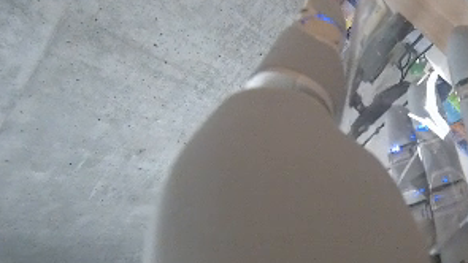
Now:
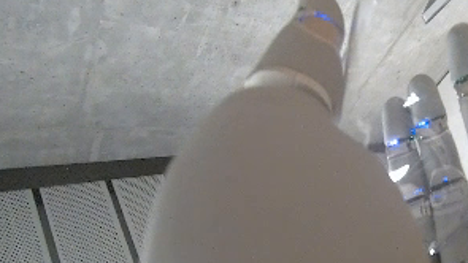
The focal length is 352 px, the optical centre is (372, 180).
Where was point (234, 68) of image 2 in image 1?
[131, 208]
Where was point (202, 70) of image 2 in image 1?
[93, 210]
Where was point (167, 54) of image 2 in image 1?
[54, 197]
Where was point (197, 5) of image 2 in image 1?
[97, 153]
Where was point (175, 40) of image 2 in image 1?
[66, 183]
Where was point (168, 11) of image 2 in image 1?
[63, 158]
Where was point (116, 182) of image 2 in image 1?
out of view
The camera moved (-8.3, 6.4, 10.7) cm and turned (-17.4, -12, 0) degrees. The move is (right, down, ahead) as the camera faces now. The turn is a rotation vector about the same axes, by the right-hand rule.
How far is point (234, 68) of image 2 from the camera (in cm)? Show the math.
Same point in image 1: (131, 208)
Lens distortion: small, but non-square pixels can throw off triangulation
Depth ~ 135.9 cm
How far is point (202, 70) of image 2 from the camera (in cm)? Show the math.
Same point in image 1: (93, 210)
Lens distortion: small, but non-square pixels can throw off triangulation
Depth ~ 128.2 cm
